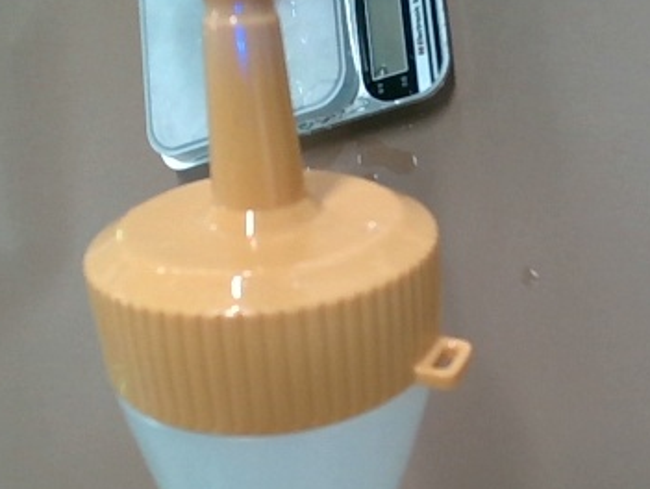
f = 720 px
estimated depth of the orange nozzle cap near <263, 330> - 9.0 centimetres.
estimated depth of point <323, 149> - 45.2 centimetres.
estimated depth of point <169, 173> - 51.4 centimetres.
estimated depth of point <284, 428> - 9.5 centimetres.
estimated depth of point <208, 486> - 10.3 centimetres.
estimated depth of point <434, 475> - 38.6 centimetres.
